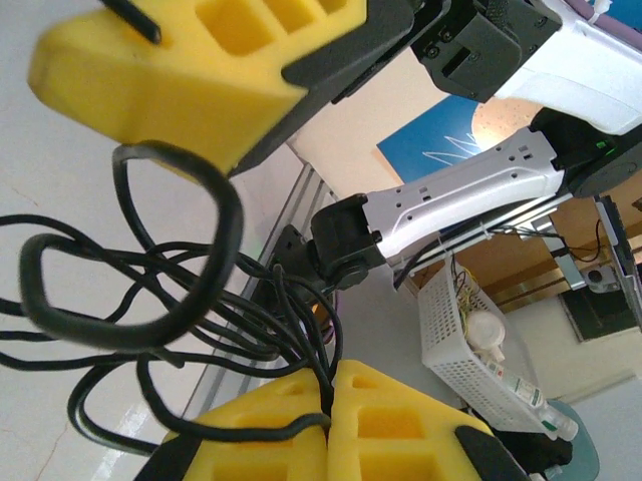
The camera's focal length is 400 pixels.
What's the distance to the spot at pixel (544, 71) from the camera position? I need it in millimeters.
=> ~254 mm
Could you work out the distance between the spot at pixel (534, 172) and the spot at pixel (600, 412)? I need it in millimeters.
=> ~2249 mm
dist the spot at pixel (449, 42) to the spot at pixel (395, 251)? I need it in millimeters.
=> ~256 mm
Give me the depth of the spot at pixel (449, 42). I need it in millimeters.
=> ~195 mm
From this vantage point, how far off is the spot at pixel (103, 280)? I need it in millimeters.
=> ~321 mm
